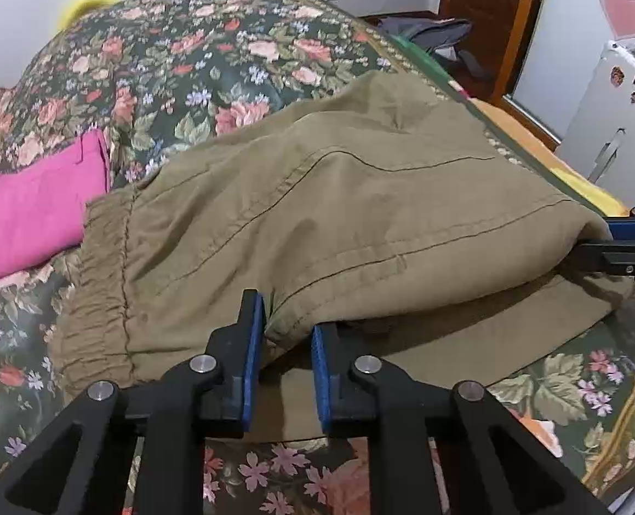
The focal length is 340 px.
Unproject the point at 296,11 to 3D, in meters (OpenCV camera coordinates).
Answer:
(-0.026, -0.400, 0.444)

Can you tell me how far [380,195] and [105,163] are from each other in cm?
29.1

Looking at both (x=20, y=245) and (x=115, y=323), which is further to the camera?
(x=20, y=245)

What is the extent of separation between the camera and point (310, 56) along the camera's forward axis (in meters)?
0.368

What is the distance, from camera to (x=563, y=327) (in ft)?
0.462

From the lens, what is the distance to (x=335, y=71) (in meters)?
0.370

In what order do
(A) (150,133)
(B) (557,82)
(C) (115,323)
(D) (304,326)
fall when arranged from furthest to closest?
1. (B) (557,82)
2. (A) (150,133)
3. (C) (115,323)
4. (D) (304,326)

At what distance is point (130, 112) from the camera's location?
0.985 feet

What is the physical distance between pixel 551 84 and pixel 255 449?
57.95 inches

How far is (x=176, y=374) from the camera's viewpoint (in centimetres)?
7.5

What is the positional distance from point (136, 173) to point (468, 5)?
2.287 metres

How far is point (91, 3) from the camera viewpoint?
2.734 ft

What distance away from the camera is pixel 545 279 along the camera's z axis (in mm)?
152

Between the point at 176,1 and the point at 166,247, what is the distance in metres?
0.626

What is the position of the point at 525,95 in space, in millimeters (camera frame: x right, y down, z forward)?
(905, -641, 1104)

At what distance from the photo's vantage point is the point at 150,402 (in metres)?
0.068

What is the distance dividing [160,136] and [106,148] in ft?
0.220

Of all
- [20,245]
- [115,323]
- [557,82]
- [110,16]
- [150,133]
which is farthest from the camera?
[557,82]

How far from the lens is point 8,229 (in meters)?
0.228

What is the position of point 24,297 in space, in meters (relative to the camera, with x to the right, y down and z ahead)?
(-0.228, 0.041, 0.191)

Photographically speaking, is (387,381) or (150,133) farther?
(150,133)

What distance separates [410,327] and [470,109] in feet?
1.142

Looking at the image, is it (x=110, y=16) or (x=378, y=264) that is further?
(x=110, y=16)
